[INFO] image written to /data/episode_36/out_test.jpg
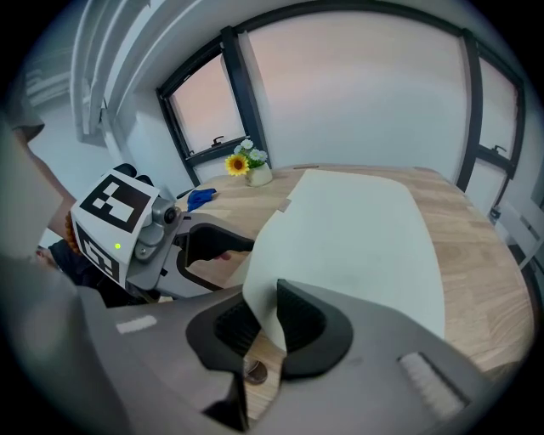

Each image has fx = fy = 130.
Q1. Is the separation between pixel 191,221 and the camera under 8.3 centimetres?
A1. no

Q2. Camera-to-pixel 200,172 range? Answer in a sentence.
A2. I'd estimate 124.3 centimetres.

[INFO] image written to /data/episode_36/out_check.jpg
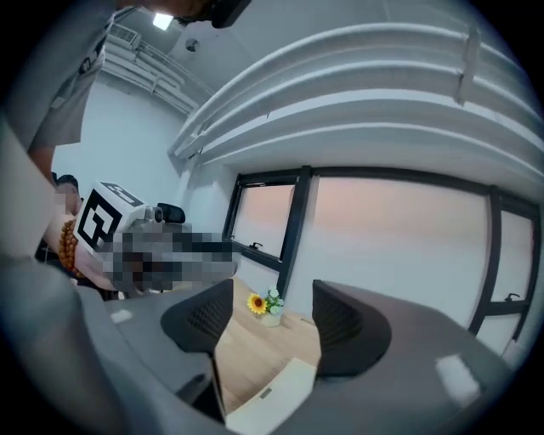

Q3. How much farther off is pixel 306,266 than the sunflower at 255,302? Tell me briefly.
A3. 45.8 centimetres more distance.

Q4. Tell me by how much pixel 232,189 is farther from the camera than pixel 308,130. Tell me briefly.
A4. by 69.4 centimetres

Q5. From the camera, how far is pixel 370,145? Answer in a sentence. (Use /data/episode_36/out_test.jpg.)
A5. The depth is 65.7 centimetres.

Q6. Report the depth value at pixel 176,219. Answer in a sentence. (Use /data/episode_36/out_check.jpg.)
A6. I'd say 107.5 centimetres.

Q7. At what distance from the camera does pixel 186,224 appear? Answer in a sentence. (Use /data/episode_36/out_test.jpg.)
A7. That's 14.4 centimetres.

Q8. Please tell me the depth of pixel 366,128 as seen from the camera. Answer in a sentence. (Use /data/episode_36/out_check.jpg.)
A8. Pixel 366,128 sits about 58.1 centimetres away.

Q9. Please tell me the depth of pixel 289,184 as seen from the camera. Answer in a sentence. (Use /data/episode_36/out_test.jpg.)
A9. It's about 46.8 centimetres away.

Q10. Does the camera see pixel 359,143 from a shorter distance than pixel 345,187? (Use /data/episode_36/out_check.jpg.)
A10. yes

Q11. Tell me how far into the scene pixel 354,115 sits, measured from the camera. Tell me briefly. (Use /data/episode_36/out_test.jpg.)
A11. 58.4 centimetres from the camera.

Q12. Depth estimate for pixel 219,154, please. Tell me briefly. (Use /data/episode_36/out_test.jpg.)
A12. Somewhere near 102.1 centimetres.

